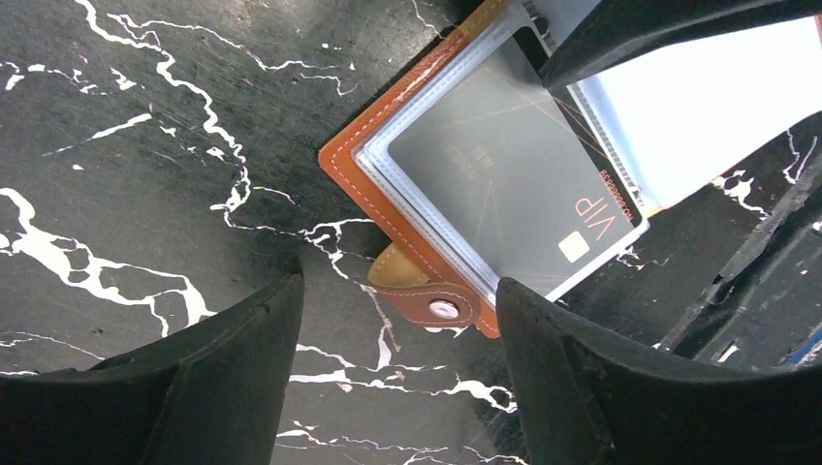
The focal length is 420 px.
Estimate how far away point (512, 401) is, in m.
0.20
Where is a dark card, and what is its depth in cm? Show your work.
Location: (500, 155)
Opposite edges: (459, 232), (585, 122)
Span in pixels = √((585 - 459)² + (232 - 122)²) = 167 px
Actual span ≈ 5.3 cm
Distance = focal length · actual span / span in pixels = 420 · 5.3 / 167 = 13.3 cm
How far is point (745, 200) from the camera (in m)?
0.17
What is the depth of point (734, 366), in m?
0.23
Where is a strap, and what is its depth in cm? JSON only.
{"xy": [435, 304], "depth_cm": 12.6}
